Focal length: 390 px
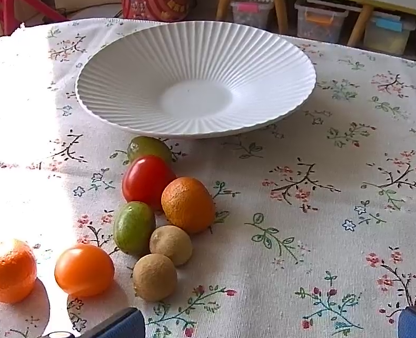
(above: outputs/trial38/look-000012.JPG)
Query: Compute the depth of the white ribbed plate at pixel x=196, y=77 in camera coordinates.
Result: The range from the camera to the white ribbed plate at pixel x=196, y=77 is 0.392 m.
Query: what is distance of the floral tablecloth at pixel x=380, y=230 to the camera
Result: The estimated depth of the floral tablecloth at pixel x=380, y=230 from the camera is 0.250 m.
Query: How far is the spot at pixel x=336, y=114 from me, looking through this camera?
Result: From where the picture was taken, the spot at pixel x=336, y=114 is about 0.356 m away.
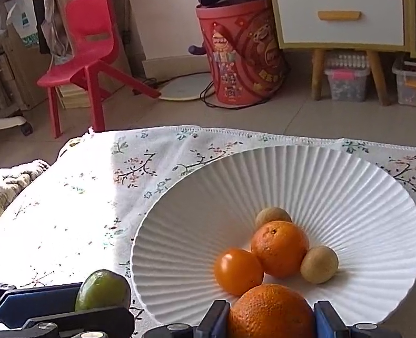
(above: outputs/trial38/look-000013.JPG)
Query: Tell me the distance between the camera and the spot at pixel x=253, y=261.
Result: The spot at pixel x=253, y=261 is at a depth of 0.260 m.
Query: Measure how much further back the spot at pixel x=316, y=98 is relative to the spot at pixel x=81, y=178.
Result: From the viewpoint, the spot at pixel x=316, y=98 is farther than the spot at pixel x=81, y=178 by approximately 0.775 m.
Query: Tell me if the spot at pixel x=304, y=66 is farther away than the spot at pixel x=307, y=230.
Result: yes
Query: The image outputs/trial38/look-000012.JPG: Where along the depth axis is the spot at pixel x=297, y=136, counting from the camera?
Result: Measured from the camera, the spot at pixel x=297, y=136 is 0.330 m away.
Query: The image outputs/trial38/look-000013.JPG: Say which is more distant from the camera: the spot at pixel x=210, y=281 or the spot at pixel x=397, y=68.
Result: Of the spot at pixel x=210, y=281 and the spot at pixel x=397, y=68, the one with the larger depth is the spot at pixel x=397, y=68.
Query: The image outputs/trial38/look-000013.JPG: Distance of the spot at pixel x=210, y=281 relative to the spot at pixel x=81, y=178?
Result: distance from the spot at pixel x=81, y=178 to the spot at pixel x=210, y=281 is roughly 0.253 m
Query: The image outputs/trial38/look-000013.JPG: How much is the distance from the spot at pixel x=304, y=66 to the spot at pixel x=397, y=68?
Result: Going straight from the spot at pixel x=304, y=66 to the spot at pixel x=397, y=68 covers 0.337 m.
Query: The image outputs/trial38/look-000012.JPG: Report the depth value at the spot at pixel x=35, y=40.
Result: The spot at pixel x=35, y=40 lies at roughly 0.494 m from the camera.
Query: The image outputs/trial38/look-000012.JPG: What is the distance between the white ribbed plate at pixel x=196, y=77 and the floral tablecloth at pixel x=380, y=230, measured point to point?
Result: Between the white ribbed plate at pixel x=196, y=77 and the floral tablecloth at pixel x=380, y=230, the distance is 0.236 m.
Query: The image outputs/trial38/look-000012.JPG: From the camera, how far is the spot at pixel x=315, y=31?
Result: The image puts the spot at pixel x=315, y=31 at a depth of 1.212 m.
